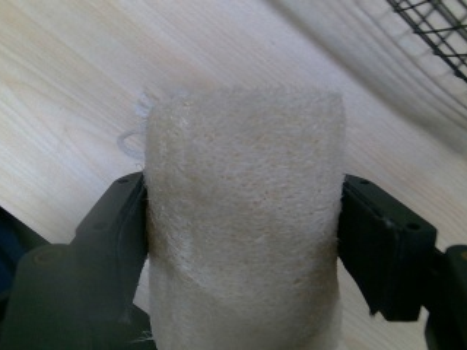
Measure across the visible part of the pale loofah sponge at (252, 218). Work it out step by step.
Actual size ~ 5.0 cm
Endpoints: (151, 218), (336, 218)
Apparent size = 336 - 151 = 185 px
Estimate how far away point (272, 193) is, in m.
0.077
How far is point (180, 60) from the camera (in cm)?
15.6
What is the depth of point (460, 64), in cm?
14.0
